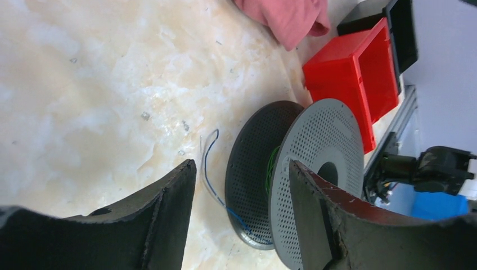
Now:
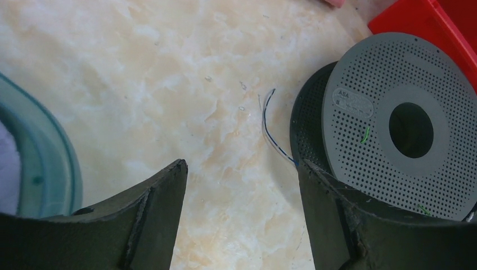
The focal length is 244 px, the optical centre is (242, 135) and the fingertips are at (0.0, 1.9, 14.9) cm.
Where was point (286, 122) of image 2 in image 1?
[224, 165]
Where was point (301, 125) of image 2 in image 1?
[237, 168]
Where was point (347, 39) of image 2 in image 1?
[285, 79]
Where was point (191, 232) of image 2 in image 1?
out of view
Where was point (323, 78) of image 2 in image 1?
[261, 120]
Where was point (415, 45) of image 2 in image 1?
[341, 111]
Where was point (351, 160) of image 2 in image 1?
[287, 218]
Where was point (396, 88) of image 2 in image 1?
[325, 148]
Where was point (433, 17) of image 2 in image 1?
[356, 89]
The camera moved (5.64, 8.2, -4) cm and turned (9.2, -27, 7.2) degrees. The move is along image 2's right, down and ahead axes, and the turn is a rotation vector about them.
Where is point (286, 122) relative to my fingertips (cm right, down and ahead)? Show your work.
In image 1: (224, 165)
Lens distortion: small
Corrected for the turn = (224, 165) rotated by (-9.2, 27, -7.2) degrees = (353, 205)
Disparity in y = 205 - 122 = 83 px
Pixels from centre = 205 - 135 = 70 px
Depth = (focal length * move down - pixels from centre * move ahead) / disparity = (244 * 8.2 - 70 * (-4)) / 83 = (2000.8 - (-280)) / 83 = 2280.8 / 83 = 27.5 cm
Right of the camera = (x - centre x) * depth / focal length = (286 - 242) * 27.5 / 244 = 5.0 cm
Down from the camera = (y - centre y) * depth / focal length = (122 - 135) * 27.5 / 244 = -1.5 cm
From the fingertips = (right, down, depth) - fingertips = (5.0, -1.5, 27.5) - (0.0, 1.9, 14.9) = (5.0, -3.4, 12.6) cm
If I closed now, would that point be between the fingertips? no
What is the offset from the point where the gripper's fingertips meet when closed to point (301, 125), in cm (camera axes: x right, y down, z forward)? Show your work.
In image 1: (237, 168)
Lens distortion: small
Corrected for the turn = (237, 168) rotated by (-9.2, 27, -7.2) degrees = (370, 209)
Disparity in y = 209 - 125 = 84 px
Pixels from centre = 209 - 135 = 74 px
Depth = (focal length * move down - pixels from centre * move ahead) / disparity = (244 * 8.2 - 74 * (-4)) / 84 = (2000.8 - (-296)) / 84 = 2296.8 / 84 = 27.3 cm
Right of the camera = (x - centre x) * depth / focal length = (301 - 242) * 27.3 / 244 = 6.6 cm
Down from the camera = (y - centre y) * depth / focal length = (125 - 135) * 27.3 / 244 = -1.1 cm
From the fingertips = (right, down, depth) - fingertips = (6.6, -1.1, 27.3) - (0.0, 1.9, 14.9) = (6.6, -3.0, 12.4) cm
If I closed now, would that point be between the fingertips? no
